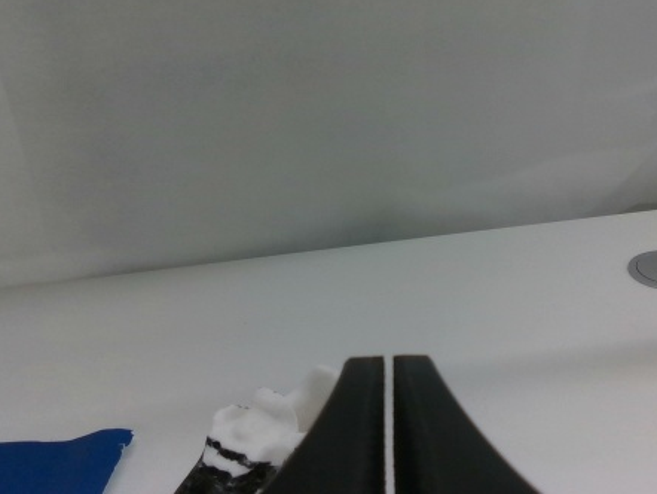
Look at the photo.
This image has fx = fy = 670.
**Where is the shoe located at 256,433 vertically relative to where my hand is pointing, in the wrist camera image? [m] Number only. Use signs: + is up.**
-0.109

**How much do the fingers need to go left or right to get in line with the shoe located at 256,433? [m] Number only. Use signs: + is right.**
-0.053

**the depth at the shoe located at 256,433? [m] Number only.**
0.288

